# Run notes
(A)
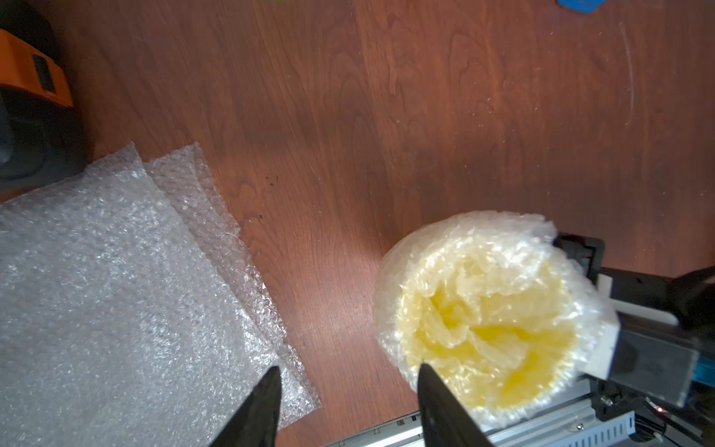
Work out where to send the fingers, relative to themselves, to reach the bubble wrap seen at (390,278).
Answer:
right 21 mm, up 2 mm, forward 50 mm
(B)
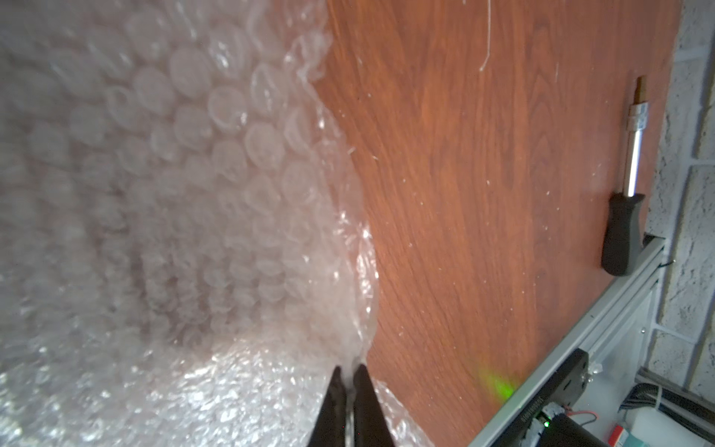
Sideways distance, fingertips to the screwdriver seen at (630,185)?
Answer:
right 275 mm
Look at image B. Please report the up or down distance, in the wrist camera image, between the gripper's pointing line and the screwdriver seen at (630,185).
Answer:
up 12 mm
